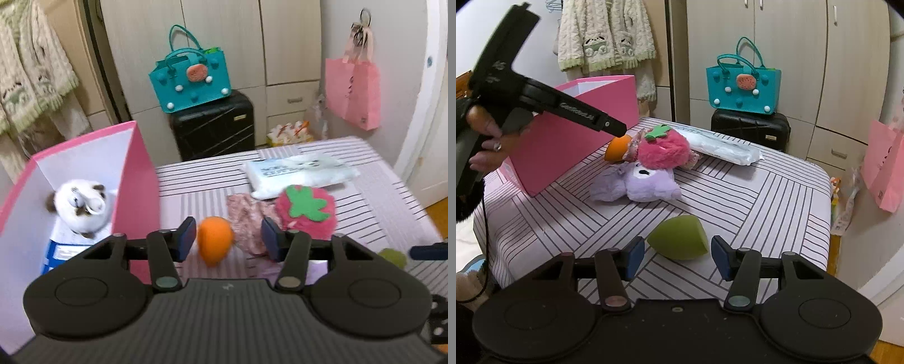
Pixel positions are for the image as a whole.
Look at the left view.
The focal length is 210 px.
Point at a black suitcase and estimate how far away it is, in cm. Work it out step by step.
Position in the image: (213, 123)
Edge pixels: (172, 132), (254, 117)
Size in the image = sqrt((254 - 172)^2 + (132 - 117)^2) = 83 px
Physical size ≈ 35.2 cm
Depth = focal length * physical size / size in the image = 210 * 35.2 / 83 = 89.1 cm
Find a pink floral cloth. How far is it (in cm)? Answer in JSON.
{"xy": [248, 221], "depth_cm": 20.7}
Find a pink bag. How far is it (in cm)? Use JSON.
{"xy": [354, 92], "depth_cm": 70.0}
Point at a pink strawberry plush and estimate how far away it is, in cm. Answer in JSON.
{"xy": [306, 210], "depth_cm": 17.2}
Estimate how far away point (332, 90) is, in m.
0.835
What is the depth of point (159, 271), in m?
0.068
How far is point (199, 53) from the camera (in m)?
0.649
